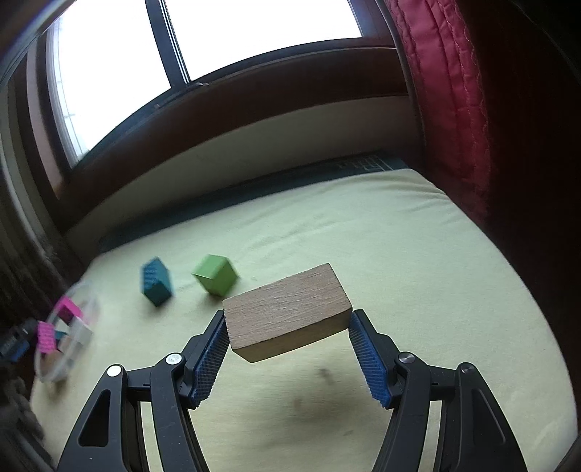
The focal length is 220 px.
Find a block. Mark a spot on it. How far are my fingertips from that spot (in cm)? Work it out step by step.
Where the fingertips would meet: at (293, 313), depth ≈ 12.9 cm
Block: at (271, 320), depth ≈ 9.8 cm
Forward = object depth - fingertip depth = 9.8 - 12.9 = -3.1 cm
Right of the fingertips ≈ -1.0 cm
Down from the fingertips ≈ -0.5 cm
Straight-line distance = sqrt(forward^2 + right^2 + down^2) = sqrt((-3.1)^2 + (-1.0)^2 + (-0.5)^2) = 3.3 cm
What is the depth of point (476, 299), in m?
0.120
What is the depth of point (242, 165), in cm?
41.1
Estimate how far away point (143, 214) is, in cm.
46.1
